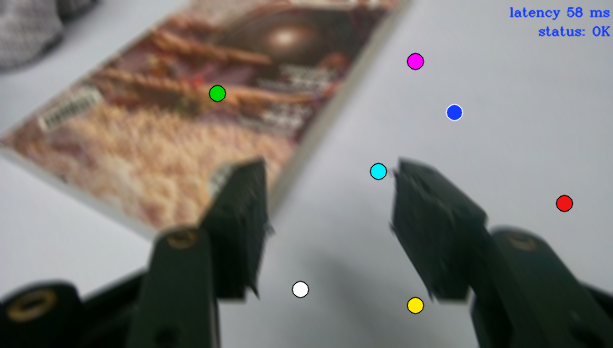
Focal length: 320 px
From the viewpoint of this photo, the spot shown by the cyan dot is 152 mm away.
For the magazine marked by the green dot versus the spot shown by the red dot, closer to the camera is the spot shown by the red dot.
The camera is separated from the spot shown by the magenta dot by 201 mm.
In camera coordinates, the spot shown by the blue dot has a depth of 170 mm.
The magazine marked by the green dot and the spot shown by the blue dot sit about 137 mm from each other.
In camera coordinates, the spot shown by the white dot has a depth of 122 mm.
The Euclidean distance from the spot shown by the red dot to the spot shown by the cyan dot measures 79 mm.
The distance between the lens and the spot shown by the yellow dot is 114 mm.
